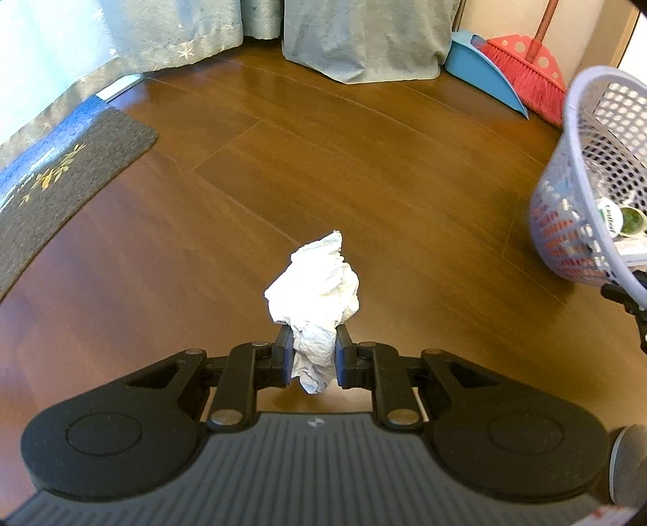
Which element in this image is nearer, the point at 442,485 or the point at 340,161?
the point at 442,485

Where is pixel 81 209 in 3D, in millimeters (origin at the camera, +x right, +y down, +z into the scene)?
(-346, -88, 334)

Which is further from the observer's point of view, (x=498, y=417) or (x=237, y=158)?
(x=237, y=158)

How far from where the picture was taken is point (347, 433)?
60 mm

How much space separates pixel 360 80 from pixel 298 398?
53.7 centimetres

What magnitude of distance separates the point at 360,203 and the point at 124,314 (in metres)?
0.294

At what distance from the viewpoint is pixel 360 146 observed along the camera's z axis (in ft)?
1.308

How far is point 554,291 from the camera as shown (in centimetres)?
30.7

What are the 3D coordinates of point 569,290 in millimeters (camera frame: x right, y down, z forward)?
(337, 26, 308)

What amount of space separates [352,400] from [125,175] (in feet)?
1.368

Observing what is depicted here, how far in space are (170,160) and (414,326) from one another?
38.3cm

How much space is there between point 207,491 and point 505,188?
483 mm

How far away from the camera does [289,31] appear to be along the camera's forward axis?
1.547 feet

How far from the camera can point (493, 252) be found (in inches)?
12.95

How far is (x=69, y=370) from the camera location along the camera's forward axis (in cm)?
23.6

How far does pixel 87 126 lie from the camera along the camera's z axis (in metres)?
0.421

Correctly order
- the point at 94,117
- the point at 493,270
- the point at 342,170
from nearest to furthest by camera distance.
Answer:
1. the point at 493,270
2. the point at 342,170
3. the point at 94,117

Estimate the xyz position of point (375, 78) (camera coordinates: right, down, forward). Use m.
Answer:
(0.105, -0.371, 0.497)

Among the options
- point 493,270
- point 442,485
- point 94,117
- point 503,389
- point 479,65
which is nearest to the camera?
point 442,485

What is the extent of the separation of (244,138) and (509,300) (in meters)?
0.405

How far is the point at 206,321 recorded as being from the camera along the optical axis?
27.5 centimetres

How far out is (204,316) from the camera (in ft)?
0.910
